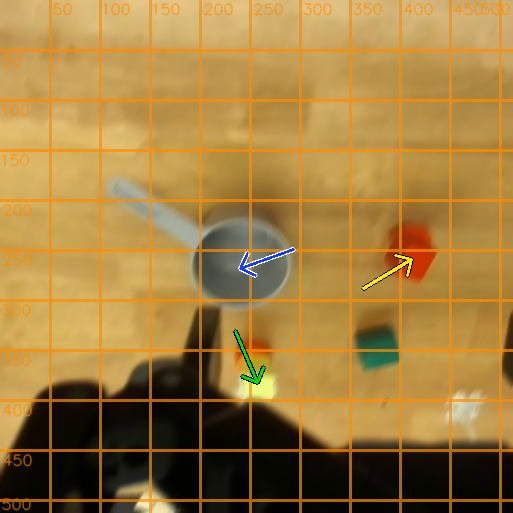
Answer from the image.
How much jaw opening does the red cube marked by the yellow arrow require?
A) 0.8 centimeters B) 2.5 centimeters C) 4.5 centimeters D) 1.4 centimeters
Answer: C
